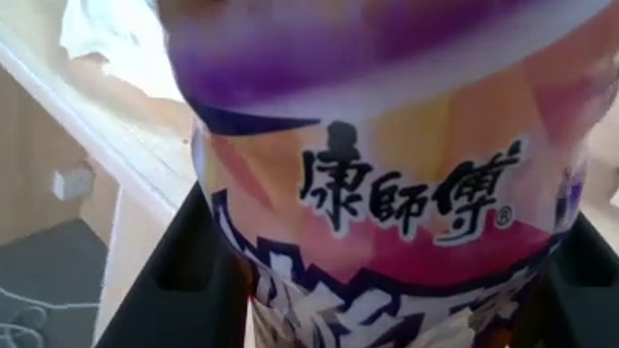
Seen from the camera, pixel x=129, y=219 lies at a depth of 347 mm.
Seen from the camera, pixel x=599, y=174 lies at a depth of 570 mm.
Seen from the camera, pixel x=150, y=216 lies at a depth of 345 mm.
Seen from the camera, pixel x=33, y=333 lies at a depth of 1308 mm.
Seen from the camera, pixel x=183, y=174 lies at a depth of 383 mm.
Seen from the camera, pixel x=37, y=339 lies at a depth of 1303 mm.
